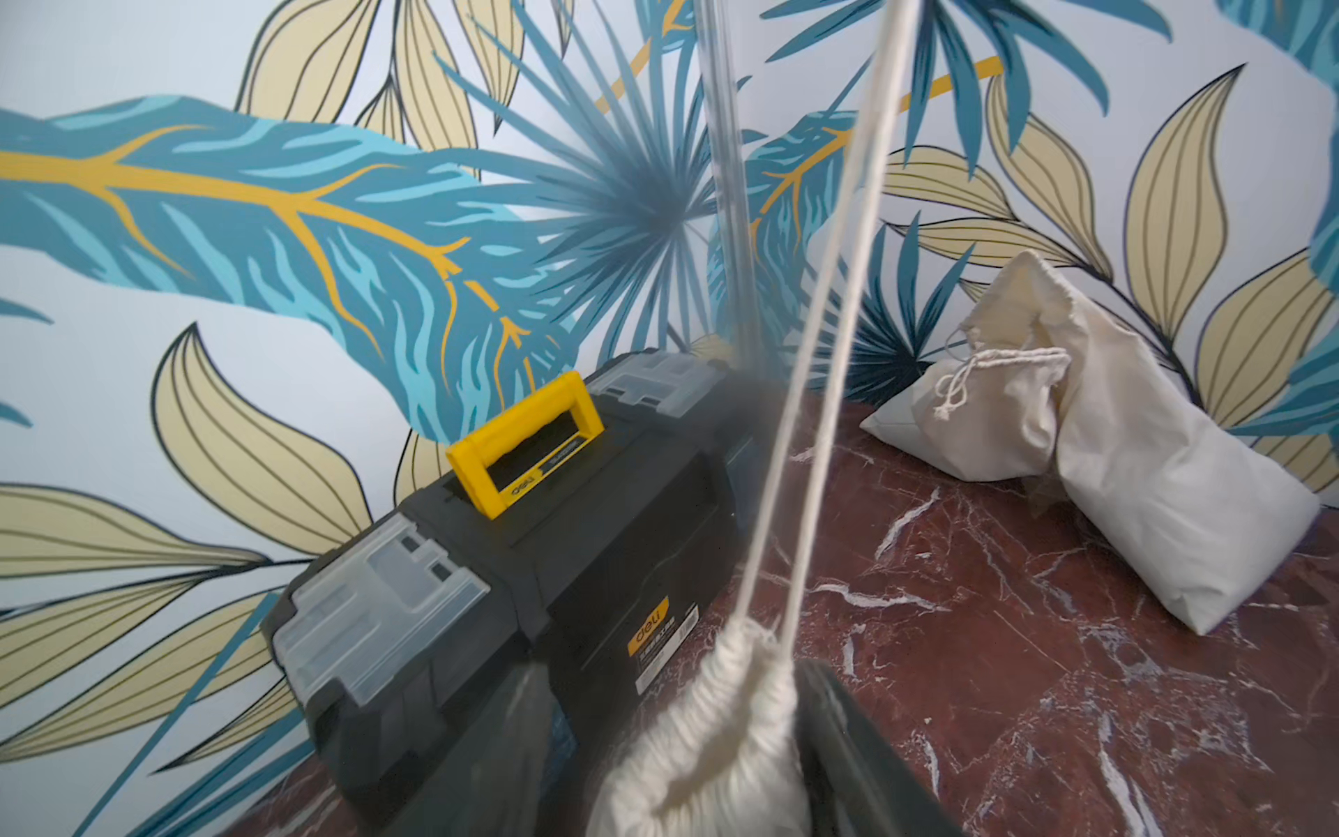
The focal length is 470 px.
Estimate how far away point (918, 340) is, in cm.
66.0
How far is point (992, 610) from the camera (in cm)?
41.0
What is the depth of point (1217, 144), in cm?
41.0
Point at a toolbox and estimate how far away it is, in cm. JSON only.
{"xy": [560, 556], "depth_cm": 30.8}
